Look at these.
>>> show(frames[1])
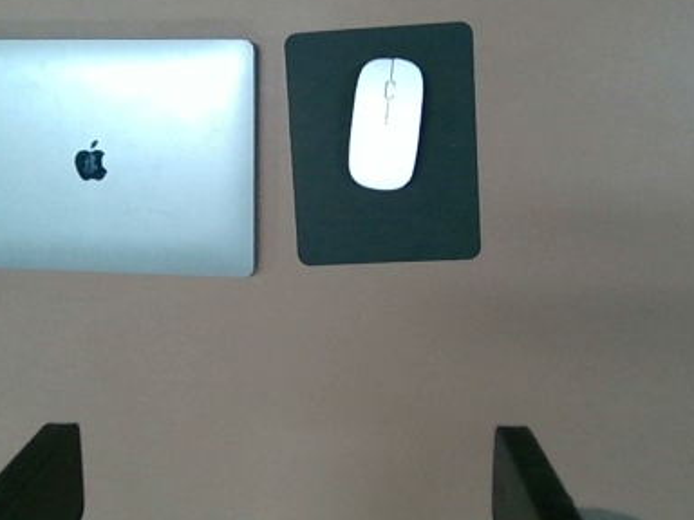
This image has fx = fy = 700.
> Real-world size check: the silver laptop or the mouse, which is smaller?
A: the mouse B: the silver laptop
A: the mouse
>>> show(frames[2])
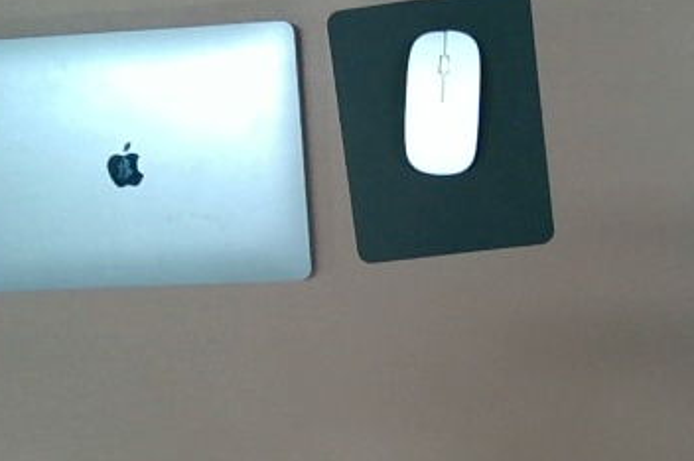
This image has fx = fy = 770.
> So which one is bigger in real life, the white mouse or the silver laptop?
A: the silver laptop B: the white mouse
A: the silver laptop
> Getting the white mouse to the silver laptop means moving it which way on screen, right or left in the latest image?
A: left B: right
A: left
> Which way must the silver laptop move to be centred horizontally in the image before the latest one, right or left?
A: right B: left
A: right
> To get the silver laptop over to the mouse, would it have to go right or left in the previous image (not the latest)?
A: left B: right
B: right
